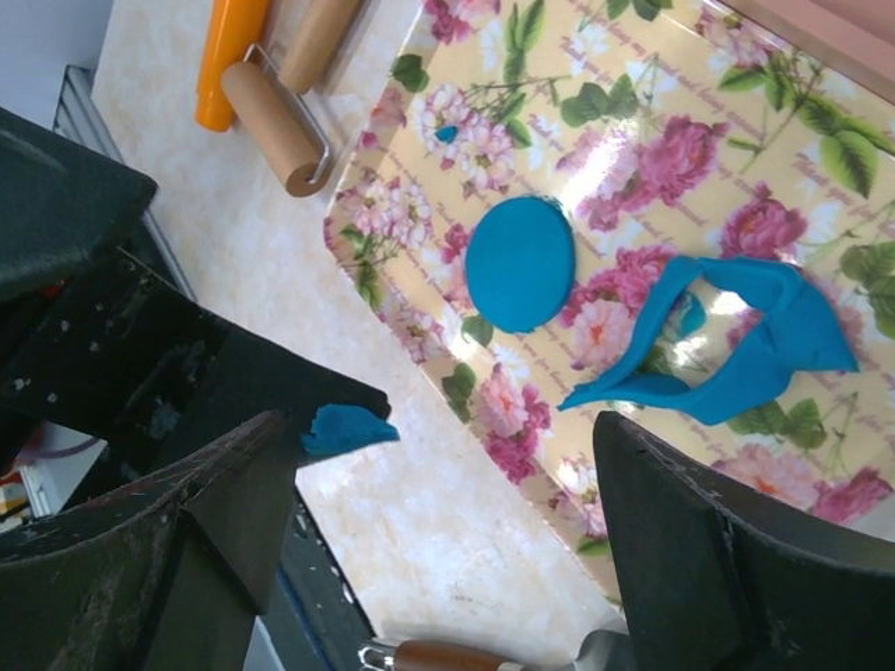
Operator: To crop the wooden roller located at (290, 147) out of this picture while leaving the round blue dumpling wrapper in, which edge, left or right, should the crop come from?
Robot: left
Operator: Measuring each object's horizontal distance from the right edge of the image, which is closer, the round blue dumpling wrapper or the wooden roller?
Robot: the round blue dumpling wrapper
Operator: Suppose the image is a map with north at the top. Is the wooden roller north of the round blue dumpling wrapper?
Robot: yes
